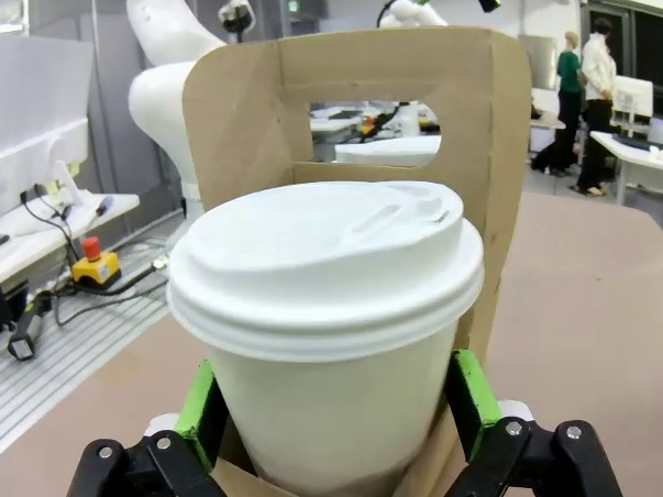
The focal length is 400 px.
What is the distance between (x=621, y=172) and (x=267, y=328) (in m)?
1.664

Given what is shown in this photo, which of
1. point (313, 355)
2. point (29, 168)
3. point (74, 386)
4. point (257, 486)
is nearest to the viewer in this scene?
point (313, 355)

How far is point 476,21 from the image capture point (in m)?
5.054

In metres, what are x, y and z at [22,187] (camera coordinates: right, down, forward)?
(-0.654, -0.136, 0.664)

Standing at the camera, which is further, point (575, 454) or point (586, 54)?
point (586, 54)

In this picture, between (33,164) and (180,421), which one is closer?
(180,421)

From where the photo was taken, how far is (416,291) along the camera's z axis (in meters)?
0.076

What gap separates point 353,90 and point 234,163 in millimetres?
51

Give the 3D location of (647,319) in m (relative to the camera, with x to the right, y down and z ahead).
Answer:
(0.314, 0.067, 0.306)

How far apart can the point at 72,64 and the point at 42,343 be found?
0.706 meters

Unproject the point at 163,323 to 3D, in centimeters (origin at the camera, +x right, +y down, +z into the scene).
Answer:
(-16.4, 7.3, 36.4)

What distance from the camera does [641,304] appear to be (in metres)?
0.329

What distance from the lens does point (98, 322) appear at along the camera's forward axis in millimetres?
613

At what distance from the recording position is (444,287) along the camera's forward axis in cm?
7.8

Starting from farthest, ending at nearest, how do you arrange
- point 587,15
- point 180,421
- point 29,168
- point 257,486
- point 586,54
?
1. point 587,15
2. point 586,54
3. point 29,168
4. point 257,486
5. point 180,421

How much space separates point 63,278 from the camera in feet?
2.436

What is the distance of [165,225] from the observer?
3.236 meters

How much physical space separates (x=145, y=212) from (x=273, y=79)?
327.9 centimetres

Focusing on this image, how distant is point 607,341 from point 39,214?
114.6cm

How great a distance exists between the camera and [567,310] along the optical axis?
13.28 inches

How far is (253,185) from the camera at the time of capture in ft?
0.495

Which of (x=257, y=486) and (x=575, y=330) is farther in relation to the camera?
(x=575, y=330)

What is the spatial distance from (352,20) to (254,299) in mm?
6733
